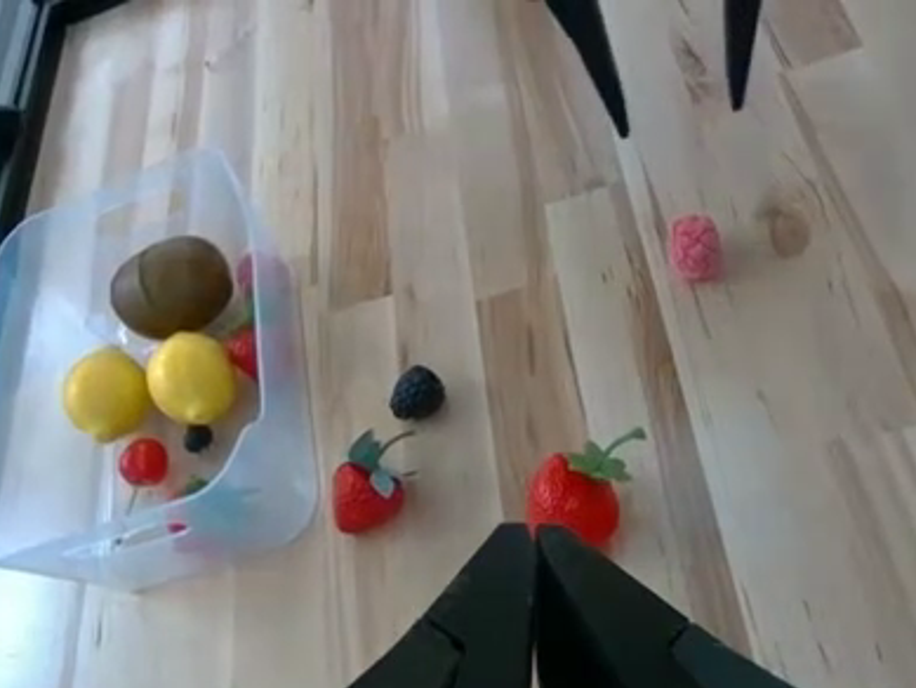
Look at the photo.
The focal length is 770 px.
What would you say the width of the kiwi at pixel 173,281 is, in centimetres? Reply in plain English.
From the image, the width of the kiwi at pixel 173,281 is estimated at 6.3cm.

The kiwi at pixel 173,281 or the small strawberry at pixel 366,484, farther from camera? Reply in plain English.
Comparing the small strawberry at pixel 366,484 and the kiwi at pixel 173,281, the more distant object is the kiwi.

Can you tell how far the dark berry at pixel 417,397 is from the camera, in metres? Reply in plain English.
From the lens, the dark berry at pixel 417,397 is about 0.352m away.

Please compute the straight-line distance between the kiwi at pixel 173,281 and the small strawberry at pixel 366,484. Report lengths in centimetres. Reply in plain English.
The distance separating the kiwi at pixel 173,281 and the small strawberry at pixel 366,484 is roughly 15.8cm.

